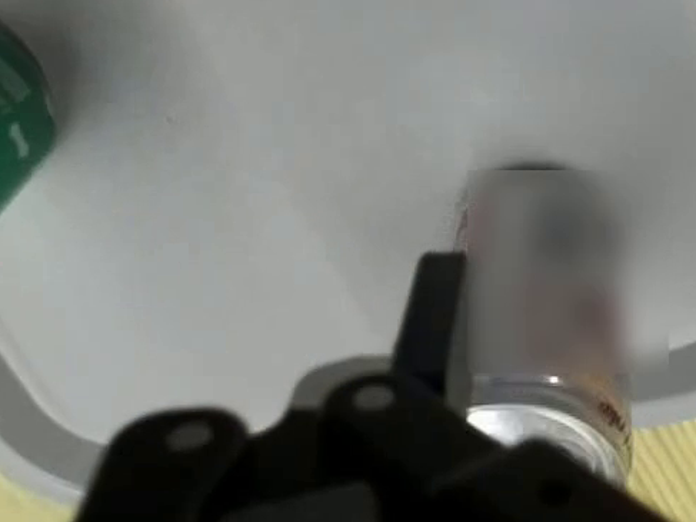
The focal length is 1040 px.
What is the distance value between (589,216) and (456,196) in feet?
0.155

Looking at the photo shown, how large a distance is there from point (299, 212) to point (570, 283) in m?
0.107

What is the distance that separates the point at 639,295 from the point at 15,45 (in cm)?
20.8

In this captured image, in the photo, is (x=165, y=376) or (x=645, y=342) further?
(x=165, y=376)

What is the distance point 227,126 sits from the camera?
333 millimetres

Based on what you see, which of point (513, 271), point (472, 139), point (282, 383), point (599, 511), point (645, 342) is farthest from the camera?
point (282, 383)

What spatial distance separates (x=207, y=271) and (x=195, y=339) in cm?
3.2

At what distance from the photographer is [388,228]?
1.130 ft

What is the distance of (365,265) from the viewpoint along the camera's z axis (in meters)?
0.355

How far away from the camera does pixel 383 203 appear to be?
33.9cm

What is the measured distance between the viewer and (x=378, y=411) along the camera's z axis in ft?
0.370

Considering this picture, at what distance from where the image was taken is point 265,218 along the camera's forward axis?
35.1 cm

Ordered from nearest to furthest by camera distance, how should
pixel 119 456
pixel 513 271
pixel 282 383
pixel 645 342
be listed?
pixel 119 456, pixel 513 271, pixel 645 342, pixel 282 383

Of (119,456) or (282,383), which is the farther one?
(282,383)

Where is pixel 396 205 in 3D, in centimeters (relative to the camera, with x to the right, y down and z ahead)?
(1.6, -1.8, 33.8)

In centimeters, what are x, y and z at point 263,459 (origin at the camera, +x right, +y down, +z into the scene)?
(-0.8, 2.0, 11.5)

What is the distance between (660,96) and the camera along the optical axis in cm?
29.8

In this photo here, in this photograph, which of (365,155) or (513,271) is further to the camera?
(365,155)

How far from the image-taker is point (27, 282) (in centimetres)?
38.5

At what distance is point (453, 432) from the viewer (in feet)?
0.354

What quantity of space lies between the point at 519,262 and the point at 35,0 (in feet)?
0.525

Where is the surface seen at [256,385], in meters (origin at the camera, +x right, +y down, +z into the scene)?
(-0.031, 0.044, 0.396)
